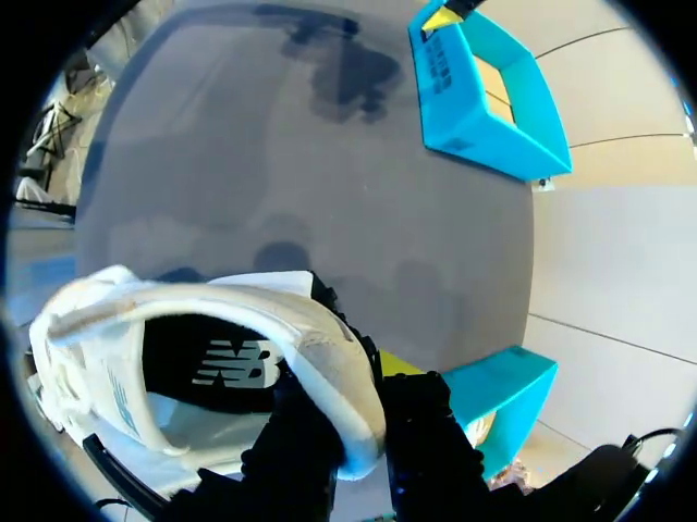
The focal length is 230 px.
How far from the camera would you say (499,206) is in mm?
391

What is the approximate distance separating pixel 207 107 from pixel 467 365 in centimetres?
64.7

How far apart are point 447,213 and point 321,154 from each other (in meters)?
0.214

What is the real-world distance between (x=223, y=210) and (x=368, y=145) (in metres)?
0.218

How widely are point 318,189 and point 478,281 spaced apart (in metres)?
0.317

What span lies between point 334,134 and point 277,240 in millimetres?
168

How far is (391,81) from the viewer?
29.7 cm

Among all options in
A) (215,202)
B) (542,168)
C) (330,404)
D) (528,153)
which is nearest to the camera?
(330,404)

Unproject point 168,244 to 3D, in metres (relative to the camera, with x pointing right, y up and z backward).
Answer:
(-0.261, 0.031, -0.222)

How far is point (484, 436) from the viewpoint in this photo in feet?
1.603

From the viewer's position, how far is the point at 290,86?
24.9 centimetres

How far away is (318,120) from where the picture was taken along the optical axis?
0.888 feet

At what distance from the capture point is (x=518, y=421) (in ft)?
1.297

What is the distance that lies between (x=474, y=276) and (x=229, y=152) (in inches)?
17.28

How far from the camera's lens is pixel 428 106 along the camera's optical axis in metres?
0.297

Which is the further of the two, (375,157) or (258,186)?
(375,157)

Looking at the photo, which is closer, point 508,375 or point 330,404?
point 330,404

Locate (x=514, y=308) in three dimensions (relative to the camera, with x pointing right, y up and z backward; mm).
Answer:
(347, -94, -440)

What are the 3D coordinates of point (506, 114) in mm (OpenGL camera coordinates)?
(350, 375, -386)

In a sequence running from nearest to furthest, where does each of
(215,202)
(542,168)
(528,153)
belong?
(215,202)
(528,153)
(542,168)

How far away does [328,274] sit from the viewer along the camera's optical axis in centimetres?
29.8

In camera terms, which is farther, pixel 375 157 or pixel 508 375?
pixel 508 375

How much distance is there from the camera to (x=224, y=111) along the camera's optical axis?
0.224 meters
